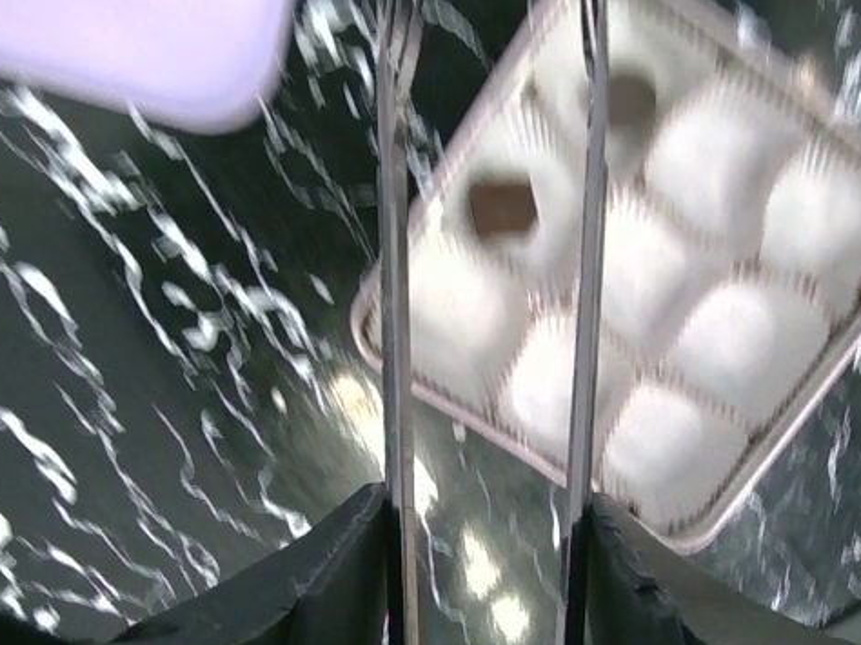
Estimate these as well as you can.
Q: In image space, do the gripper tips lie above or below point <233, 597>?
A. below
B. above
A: B. above
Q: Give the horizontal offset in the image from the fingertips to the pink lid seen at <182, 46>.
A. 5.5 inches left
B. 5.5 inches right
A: A. 5.5 inches left
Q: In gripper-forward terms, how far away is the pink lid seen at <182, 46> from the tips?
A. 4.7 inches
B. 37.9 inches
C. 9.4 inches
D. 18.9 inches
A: C. 9.4 inches
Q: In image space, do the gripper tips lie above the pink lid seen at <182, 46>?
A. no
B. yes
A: A. no
